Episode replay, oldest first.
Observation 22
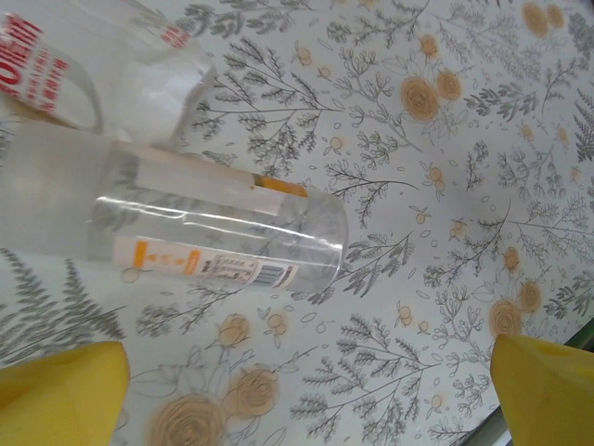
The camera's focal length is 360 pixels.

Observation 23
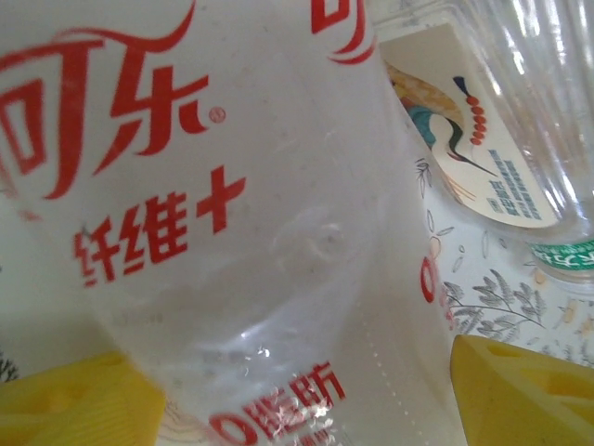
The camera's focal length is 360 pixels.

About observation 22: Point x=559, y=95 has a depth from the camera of 389 millimeters.
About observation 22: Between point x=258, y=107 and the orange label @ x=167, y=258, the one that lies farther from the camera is point x=258, y=107.
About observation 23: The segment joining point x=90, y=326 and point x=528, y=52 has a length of 126 millimeters.
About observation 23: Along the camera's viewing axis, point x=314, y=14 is 61 millimeters out.
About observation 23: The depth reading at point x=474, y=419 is 80 millimeters.
